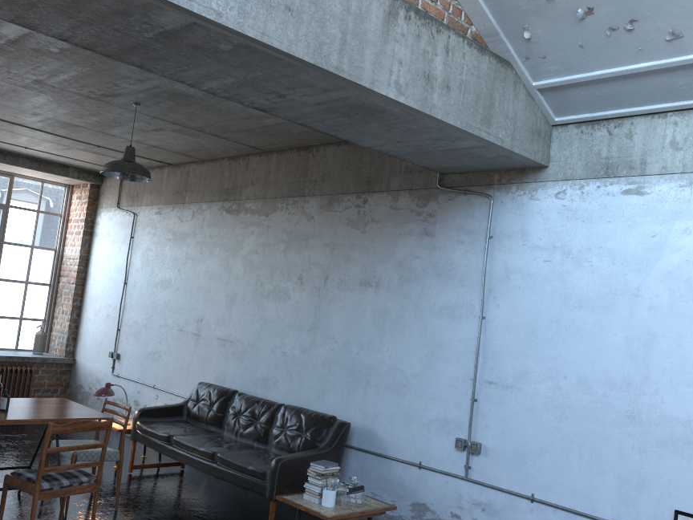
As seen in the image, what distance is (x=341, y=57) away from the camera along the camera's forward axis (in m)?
4.18

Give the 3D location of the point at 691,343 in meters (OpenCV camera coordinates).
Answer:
(2.37, 0.57, 4.89)

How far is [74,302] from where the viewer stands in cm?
1163

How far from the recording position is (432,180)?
6.72 meters

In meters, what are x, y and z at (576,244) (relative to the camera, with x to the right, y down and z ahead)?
(1.81, -0.12, 5.59)

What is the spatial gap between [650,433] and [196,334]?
5.83 meters

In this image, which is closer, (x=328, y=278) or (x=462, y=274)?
(x=462, y=274)

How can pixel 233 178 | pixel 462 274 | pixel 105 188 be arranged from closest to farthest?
pixel 462 274 → pixel 233 178 → pixel 105 188

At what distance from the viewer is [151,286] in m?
10.2

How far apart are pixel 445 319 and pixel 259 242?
9.70 ft

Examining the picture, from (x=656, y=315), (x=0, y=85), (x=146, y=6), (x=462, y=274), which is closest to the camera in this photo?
(x=146, y=6)

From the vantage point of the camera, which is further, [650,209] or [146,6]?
[650,209]

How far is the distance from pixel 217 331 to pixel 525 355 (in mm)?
4342

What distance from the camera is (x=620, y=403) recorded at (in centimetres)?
519

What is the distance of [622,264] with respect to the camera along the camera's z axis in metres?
5.31

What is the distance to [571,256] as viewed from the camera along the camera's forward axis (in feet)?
18.4

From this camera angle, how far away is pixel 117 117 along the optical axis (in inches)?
307

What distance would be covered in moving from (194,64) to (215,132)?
375 centimetres

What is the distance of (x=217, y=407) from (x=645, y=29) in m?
5.72

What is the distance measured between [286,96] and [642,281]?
2.88 metres

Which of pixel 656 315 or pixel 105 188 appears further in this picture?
pixel 105 188

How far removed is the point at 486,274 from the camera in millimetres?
6154

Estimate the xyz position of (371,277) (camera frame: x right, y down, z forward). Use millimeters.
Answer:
(253, 172, 7118)
